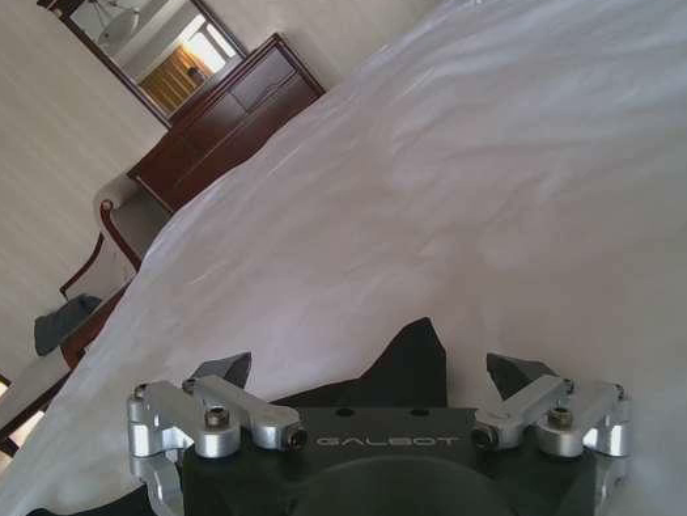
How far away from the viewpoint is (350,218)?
458 millimetres

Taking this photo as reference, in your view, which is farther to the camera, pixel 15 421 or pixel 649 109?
pixel 15 421

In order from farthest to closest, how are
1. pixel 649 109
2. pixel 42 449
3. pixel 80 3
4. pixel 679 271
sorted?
pixel 80 3, pixel 42 449, pixel 649 109, pixel 679 271

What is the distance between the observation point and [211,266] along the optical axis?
0.684 meters

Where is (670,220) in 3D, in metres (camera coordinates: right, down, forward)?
(0.133, -0.015, 0.207)

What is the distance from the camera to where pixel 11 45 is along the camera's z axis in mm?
3010

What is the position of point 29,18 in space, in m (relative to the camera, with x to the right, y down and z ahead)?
(-1.845, -1.404, 2.962)

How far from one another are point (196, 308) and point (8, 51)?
3.320 meters

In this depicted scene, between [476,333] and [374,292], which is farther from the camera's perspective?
[374,292]

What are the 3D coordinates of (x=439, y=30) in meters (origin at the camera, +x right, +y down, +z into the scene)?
(0.148, -0.353, 0.788)

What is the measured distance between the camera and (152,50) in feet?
9.957

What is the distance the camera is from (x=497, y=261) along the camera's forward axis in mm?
276

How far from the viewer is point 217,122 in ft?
9.250

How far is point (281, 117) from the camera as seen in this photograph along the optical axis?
2821 mm

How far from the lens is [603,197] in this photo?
251 millimetres

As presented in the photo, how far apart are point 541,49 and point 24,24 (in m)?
3.467

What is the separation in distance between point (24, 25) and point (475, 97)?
343.8cm

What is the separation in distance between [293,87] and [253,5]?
0.678m

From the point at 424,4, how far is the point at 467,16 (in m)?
2.594

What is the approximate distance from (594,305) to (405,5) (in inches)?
127.68

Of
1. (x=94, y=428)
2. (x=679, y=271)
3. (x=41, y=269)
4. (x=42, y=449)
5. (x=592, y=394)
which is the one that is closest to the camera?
(x=592, y=394)

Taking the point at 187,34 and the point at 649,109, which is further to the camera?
the point at 187,34

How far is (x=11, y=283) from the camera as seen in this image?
141.60 inches
